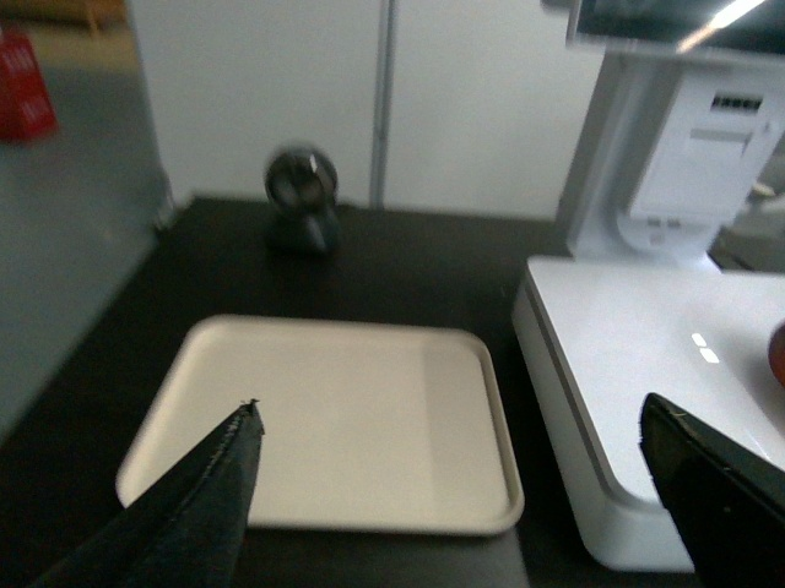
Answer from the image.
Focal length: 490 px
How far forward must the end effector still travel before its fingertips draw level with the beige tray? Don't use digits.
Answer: Twenty-three centimetres.
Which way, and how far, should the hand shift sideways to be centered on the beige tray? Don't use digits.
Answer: Left by two centimetres.
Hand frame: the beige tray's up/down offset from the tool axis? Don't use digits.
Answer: Down by twenty-four centimetres.
